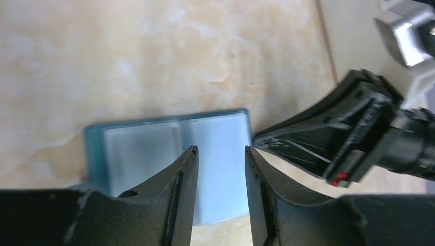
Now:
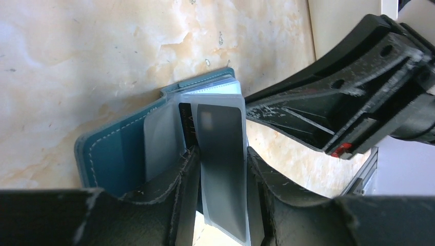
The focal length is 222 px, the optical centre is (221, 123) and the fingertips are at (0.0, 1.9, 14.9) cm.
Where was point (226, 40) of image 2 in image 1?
[257, 82]
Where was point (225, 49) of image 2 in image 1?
[256, 88]
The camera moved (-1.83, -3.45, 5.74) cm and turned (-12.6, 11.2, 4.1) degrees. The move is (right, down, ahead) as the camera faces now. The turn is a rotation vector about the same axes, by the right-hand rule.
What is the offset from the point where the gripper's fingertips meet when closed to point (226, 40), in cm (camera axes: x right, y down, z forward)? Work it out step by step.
In image 1: (257, 82)
Lens distortion: small
Without the rotation = (257, 82) rotated by (12.6, -11.2, -4.1) degrees = (209, 28)
Parallax in x = 209 - 226 = -17 px
Pixels from centre = 209 - 221 = -12 px
Depth = (focal length · move right - pixels from centre · move ahead) / parallax = (222 · (-1.83) - (-12) · 5.74) / (-17) = (-406.26 - (-68.88)) / (-17) = -337.38 / (-17) = 19.8 cm
Right of the camera = (x - centre x) · depth / focal length = (226 - 221) · 19.8 / 222 = 0.4 cm
Down from the camera = (y - centre y) · depth / focal length = (40 - 123) · 19.8 / 222 = -7.4 cm
Offset = (right, down, depth) - fingertips = (0.4, -7.4, 19.8) - (0.0, 1.9, 14.9) = (0.4, -9.3, 4.9) cm
Between the fingers? no
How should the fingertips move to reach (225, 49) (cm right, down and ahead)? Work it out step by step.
In image 1: (256, 88)
Lens distortion: small
Without the rotation = (256, 88) rotated by (12.6, -11.2, -4.1) degrees = (208, 35)
Parallax in x = 208 - 225 = -17 px
Pixels from centre = 208 - 221 = -13 px
Depth = (focal length · move right - pixels from centre · move ahead) / parallax = (222 · (-1.83) - (-13) · 5.74) / (-17) = (-406.26 - (-74.62)) / (-17) = -331.64 / (-17) = 19.5 cm
Right of the camera = (x - centre x) · depth / focal length = (225 - 221) · 19.5 / 222 = 0.4 cm
Down from the camera = (y - centre y) · depth / focal length = (49 - 123) · 19.5 / 222 = -6.5 cm
Offset = (right, down, depth) - fingertips = (0.4, -6.5, 19.5) - (0.0, 1.9, 14.9) = (0.4, -8.4, 4.6) cm
Between the fingers? no
